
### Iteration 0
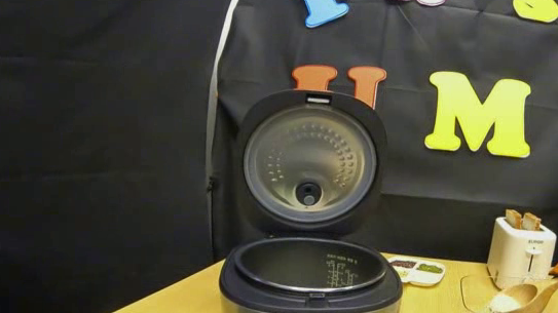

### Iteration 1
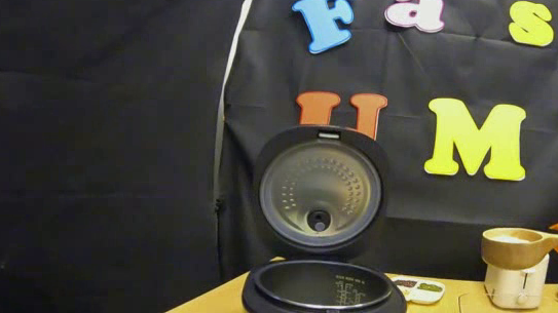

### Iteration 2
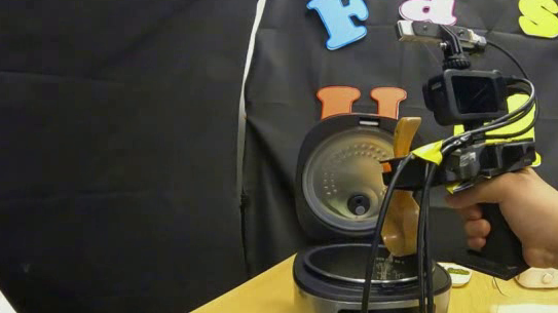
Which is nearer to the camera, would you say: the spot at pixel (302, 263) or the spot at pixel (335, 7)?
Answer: The spot at pixel (302, 263)
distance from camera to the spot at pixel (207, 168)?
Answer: 112.3 centimeters
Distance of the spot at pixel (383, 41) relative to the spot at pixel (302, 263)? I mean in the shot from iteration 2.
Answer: 97.9 centimeters
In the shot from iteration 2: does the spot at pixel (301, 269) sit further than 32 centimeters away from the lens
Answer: Yes
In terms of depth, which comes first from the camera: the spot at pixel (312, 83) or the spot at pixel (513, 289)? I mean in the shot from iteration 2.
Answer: The spot at pixel (513, 289)
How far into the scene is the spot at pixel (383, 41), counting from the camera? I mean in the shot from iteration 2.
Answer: 109.5 centimeters
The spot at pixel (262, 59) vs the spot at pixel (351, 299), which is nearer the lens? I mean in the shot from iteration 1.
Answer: The spot at pixel (351, 299)
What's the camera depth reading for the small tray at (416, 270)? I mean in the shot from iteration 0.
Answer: 68.9 centimeters
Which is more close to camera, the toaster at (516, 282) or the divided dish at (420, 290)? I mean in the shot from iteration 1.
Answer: The toaster
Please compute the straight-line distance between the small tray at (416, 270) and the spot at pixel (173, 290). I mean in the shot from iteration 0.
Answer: 55.8 centimeters
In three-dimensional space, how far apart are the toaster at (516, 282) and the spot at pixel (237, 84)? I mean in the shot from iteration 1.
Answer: 115.3 centimeters
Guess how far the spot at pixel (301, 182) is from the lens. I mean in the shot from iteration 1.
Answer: 52.9 centimeters
